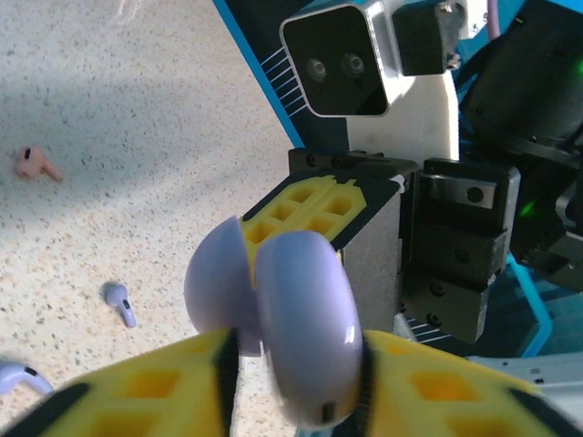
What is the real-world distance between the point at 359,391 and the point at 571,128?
171 mm

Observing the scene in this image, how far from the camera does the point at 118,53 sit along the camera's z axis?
368 mm

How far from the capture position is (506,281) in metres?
0.64

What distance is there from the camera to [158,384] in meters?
0.07

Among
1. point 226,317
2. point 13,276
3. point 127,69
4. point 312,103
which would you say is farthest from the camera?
point 127,69

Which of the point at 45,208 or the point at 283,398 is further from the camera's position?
the point at 45,208

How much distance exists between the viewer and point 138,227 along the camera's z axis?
304 mm

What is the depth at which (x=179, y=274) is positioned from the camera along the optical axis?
1.047 ft

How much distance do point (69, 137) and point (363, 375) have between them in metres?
0.30

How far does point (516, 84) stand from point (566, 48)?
0.069 ft

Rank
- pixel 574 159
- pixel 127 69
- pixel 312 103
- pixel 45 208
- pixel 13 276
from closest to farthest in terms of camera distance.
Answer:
pixel 312 103
pixel 574 159
pixel 13 276
pixel 45 208
pixel 127 69

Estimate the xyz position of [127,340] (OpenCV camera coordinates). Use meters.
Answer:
(-0.120, 0.089, 0.258)

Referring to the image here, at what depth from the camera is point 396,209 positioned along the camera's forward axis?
12.2cm

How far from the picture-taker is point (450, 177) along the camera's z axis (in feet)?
0.44

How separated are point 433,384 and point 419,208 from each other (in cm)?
9.1

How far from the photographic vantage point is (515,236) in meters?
0.21

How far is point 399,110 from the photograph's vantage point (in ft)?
0.48

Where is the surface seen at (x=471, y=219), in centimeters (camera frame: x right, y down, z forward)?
(6.8, 0.1, 13.4)

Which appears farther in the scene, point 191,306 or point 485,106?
point 485,106

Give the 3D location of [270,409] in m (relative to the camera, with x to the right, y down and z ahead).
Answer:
(-0.021, 0.185, 0.341)

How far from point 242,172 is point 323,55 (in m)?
0.34

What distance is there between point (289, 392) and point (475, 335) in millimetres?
99

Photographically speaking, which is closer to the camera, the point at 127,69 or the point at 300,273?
the point at 300,273
